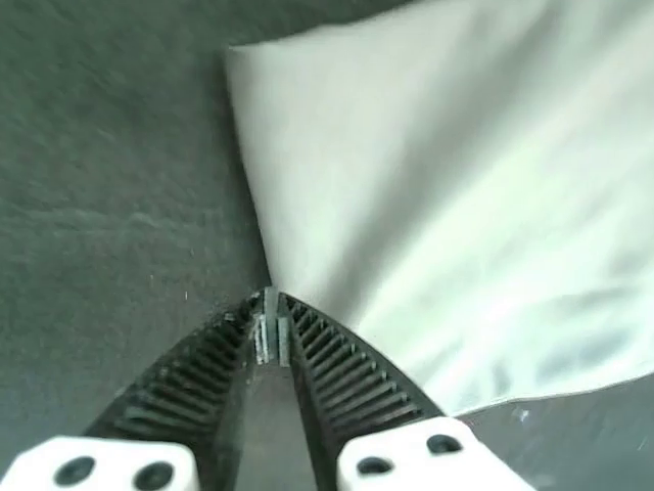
Check whether the distance from the camera to pixel (37, 327) exceeds 390 millimeters.
Options: Yes | No
No

What's the distance from my viewpoint to pixel (27, 248)?
Options: 129 millimeters | 184 millimeters
184 millimeters

Tell me the distance from the camera to pixel (471, 462).
Options: 35 millimeters | 75 millimeters
75 millimeters

pixel (111, 269) further than 80 millimeters from cam
Options: No | Yes
Yes

What's farther from the viewpoint: pixel (167, 335) or pixel (10, 41)?
Options: pixel (167, 335) | pixel (10, 41)
pixel (167, 335)

I want to know how far pixel (165, 182) is from the camera.
Options: 175 millimeters | 245 millimeters
175 millimeters

Straight-line distance, pixel (10, 41) to pixel (27, 248)?
Options: 139 millimeters | 77 millimeters
77 millimeters

